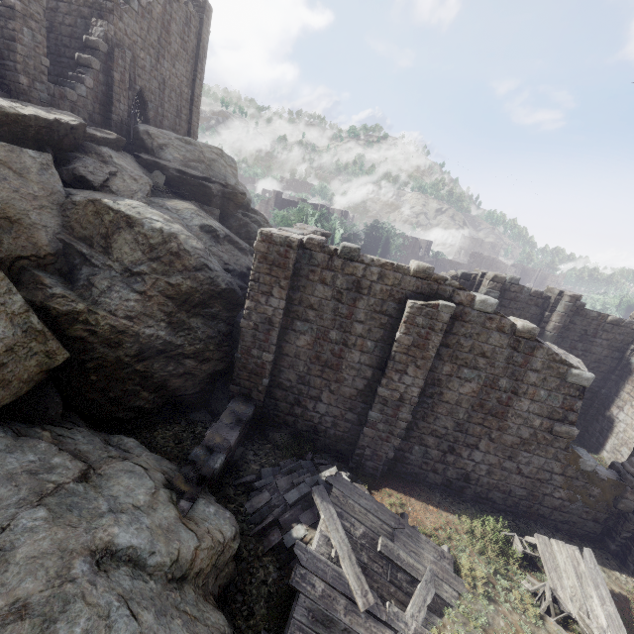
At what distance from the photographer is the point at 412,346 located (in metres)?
9.98

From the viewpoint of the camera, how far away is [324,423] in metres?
11.8

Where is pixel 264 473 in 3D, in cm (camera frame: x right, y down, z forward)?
(-167, 490, 996)

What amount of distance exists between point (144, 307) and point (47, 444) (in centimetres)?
417

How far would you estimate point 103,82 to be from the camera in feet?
54.0

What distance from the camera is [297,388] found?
37.9 feet

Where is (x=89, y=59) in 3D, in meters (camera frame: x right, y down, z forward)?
(-11.06, -12.51, 15.42)

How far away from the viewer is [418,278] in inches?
384

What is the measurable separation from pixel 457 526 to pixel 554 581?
2.58 meters

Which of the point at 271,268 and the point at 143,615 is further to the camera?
the point at 271,268

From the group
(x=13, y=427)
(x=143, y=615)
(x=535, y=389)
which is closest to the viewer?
(x=143, y=615)

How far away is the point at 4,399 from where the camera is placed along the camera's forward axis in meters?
7.20

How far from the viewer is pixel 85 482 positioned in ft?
22.4

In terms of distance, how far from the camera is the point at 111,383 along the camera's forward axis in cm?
998

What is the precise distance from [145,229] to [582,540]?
60.5 feet

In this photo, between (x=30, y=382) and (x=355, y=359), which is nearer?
(x=30, y=382)

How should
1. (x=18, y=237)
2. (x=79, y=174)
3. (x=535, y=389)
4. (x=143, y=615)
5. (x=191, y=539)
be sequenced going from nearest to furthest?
(x=143, y=615) → (x=191, y=539) → (x=18, y=237) → (x=535, y=389) → (x=79, y=174)

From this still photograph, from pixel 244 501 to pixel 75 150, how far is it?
1463 cm

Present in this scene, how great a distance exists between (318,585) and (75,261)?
35.3 ft

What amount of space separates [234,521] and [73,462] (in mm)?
3841

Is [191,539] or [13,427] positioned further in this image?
[13,427]

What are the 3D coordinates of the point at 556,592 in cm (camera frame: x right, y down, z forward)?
(643, 742, 852)

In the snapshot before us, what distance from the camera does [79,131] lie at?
12125mm
